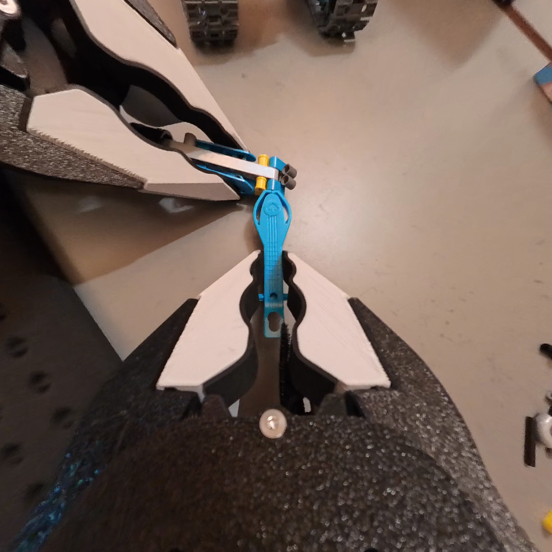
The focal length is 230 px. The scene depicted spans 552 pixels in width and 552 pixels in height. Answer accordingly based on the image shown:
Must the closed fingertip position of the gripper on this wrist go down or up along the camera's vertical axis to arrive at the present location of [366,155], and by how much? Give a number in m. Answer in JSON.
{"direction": "up", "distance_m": 0.086}

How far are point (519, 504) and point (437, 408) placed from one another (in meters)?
0.198

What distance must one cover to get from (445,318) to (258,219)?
0.159 m

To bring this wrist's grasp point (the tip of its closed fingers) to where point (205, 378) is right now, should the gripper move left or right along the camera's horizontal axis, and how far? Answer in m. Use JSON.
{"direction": "left", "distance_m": 0.019}

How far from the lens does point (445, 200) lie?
0.198m

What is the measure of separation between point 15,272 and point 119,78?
115mm

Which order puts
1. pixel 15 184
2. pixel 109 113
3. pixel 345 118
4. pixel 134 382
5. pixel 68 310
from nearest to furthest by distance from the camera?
1. pixel 134 382
2. pixel 109 113
3. pixel 68 310
4. pixel 15 184
5. pixel 345 118

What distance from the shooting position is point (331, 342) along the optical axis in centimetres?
7.5

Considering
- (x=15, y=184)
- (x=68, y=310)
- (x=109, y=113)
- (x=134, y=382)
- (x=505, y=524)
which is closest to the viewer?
(x=505, y=524)

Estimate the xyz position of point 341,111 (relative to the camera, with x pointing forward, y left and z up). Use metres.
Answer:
(0.202, -0.057, 0.144)

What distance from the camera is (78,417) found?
0.115m

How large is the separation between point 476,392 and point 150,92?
0.921ft

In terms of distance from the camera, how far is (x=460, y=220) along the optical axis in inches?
7.72

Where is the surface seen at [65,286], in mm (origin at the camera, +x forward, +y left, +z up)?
(138, 125, -6)

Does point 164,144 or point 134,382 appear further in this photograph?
point 164,144

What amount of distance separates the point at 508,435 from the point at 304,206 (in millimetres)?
220

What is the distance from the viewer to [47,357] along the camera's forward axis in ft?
0.389

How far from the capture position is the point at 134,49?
0.102 m

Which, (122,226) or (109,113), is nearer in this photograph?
(109,113)

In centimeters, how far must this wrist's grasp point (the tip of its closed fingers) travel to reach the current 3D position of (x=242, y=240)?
2.9

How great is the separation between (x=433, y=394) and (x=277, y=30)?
0.969ft

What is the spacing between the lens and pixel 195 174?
0.128m

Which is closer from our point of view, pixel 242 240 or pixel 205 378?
pixel 205 378

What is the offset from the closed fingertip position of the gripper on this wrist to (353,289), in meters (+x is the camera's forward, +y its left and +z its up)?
(0.018, -0.058, -0.025)

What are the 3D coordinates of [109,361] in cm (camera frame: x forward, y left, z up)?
(13.1, 9.4, -4.8)

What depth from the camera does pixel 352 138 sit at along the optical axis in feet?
0.648

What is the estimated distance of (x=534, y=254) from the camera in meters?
0.200
